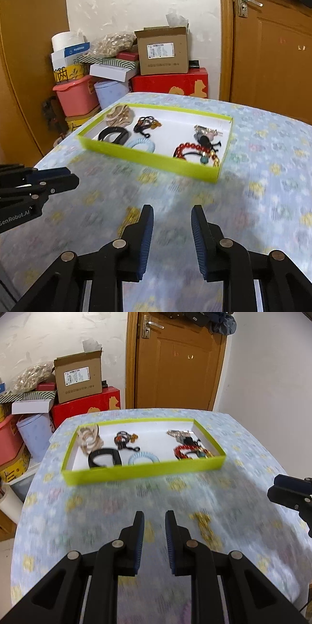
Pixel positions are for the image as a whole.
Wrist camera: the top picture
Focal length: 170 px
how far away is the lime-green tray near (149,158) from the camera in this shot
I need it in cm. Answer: About 26.0 centimeters.
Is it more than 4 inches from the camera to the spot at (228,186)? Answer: Yes.
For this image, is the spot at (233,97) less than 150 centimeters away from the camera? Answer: Yes.
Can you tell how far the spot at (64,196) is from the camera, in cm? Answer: About 24.9 centimeters.
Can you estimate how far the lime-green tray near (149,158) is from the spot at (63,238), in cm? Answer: About 17.3 centimeters.
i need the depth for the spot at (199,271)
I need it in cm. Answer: About 14.6 centimeters.
